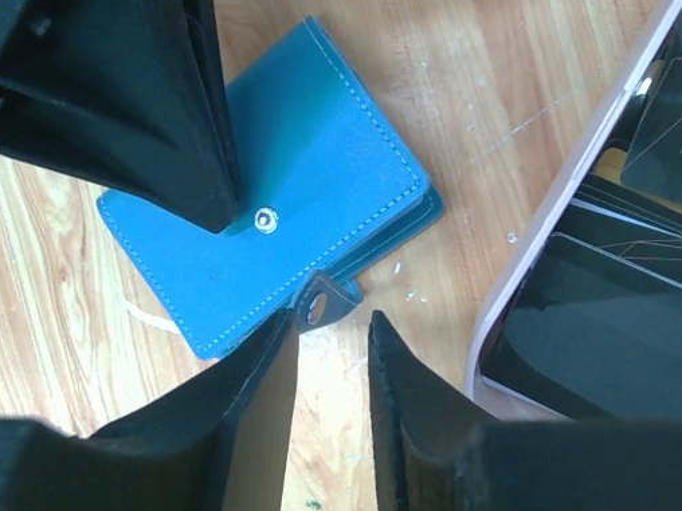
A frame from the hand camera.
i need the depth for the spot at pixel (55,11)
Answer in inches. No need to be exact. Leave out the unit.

5

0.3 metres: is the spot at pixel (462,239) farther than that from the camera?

No.

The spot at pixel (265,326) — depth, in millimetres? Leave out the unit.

130

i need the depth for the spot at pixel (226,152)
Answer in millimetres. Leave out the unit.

176

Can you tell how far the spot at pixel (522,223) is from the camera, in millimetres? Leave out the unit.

192

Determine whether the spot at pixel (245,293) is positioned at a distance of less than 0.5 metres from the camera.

Yes.

